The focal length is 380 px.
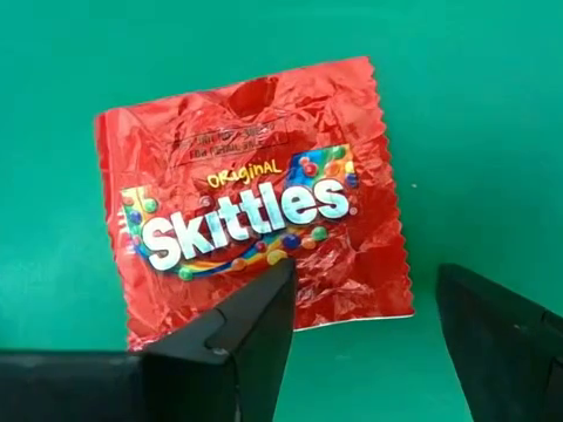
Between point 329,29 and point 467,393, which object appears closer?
point 467,393

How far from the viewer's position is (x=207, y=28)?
0.114 m

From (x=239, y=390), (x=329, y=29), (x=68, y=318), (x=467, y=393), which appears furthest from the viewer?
(x=68, y=318)

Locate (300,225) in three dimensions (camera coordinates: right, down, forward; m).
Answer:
(0.005, 0.004, 0.103)

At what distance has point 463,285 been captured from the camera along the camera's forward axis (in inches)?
3.28

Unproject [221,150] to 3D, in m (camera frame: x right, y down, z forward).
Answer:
(-0.016, -0.017, 0.107)

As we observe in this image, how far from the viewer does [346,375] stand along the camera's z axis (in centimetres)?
11.4

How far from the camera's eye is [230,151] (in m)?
0.106

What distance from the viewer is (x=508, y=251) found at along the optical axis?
101 mm

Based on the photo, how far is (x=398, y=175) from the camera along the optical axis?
0.106 m

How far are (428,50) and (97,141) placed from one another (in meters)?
0.099

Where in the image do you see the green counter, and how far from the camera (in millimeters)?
(549, 129), 97 millimeters

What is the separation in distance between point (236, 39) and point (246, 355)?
0.089 metres

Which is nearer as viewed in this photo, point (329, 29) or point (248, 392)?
point (248, 392)

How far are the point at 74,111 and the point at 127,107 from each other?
0.023 meters

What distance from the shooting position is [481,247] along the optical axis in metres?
0.103

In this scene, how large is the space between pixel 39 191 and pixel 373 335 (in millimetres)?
115

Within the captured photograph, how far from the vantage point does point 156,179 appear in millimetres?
111
